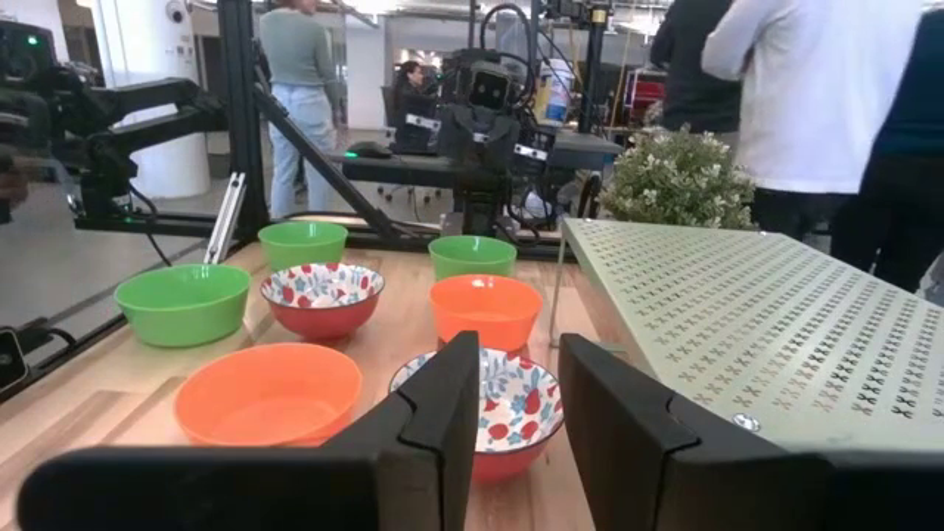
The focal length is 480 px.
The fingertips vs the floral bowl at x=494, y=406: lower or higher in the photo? In the photo, the fingertips appear higher than the floral bowl at x=494, y=406.
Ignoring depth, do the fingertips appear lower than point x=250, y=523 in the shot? No.
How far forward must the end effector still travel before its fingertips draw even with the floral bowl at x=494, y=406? About 8.3 in, forward only.
